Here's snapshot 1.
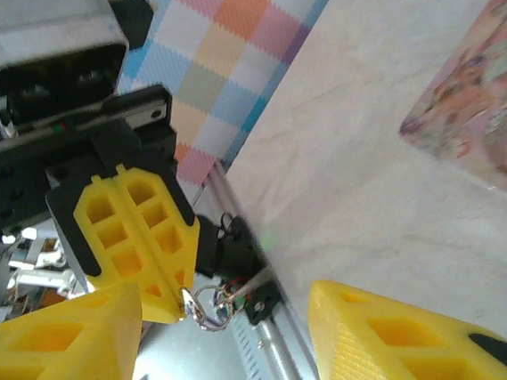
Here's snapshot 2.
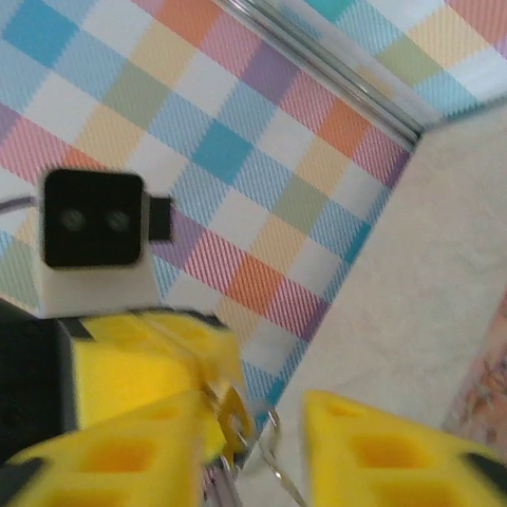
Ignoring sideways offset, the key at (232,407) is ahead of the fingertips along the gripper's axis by 1.0 cm.
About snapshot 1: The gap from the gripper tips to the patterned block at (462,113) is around 26.2 cm.
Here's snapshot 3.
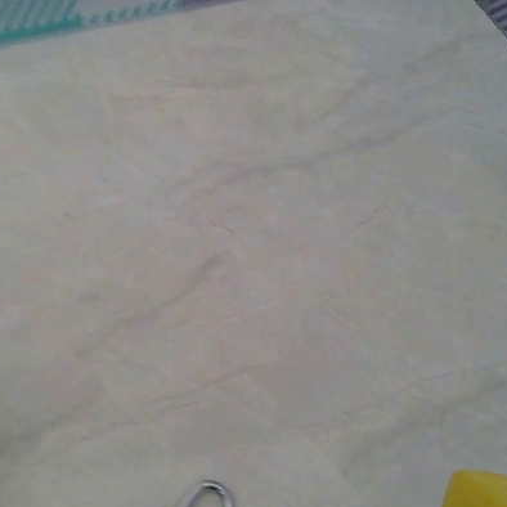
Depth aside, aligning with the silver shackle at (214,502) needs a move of 1.3 cm to the right and 9.9 cm down.
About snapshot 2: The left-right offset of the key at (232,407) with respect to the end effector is 0.5 cm to the left.
